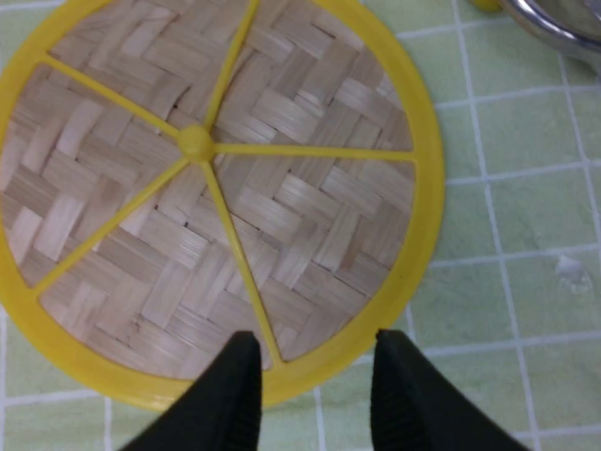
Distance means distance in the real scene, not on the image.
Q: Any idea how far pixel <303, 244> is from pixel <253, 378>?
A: 14.7 cm
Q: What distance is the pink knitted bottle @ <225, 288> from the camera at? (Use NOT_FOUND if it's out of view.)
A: NOT_FOUND
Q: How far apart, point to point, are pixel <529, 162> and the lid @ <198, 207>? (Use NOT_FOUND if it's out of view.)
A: 15.7 cm
